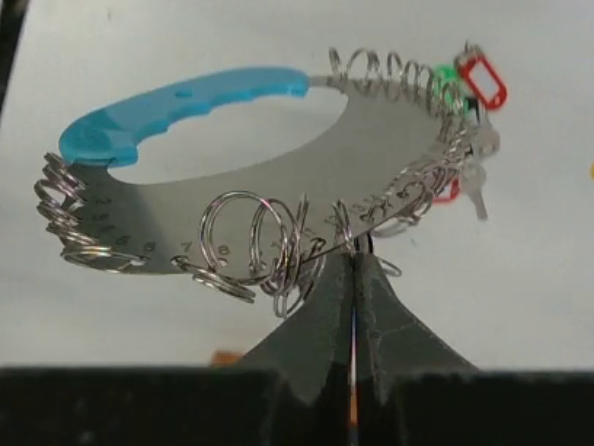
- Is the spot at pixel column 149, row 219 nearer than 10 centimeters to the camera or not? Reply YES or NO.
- NO.
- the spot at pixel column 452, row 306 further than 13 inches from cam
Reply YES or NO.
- YES.
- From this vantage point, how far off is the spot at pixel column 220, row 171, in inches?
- Around 16.3 inches.
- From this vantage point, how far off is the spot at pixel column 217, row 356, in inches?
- Around 19.3 inches.
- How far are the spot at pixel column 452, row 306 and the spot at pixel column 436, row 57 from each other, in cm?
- Around 22.5 centimeters.
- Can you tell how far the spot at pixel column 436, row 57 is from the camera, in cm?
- Around 39.9 centimeters.
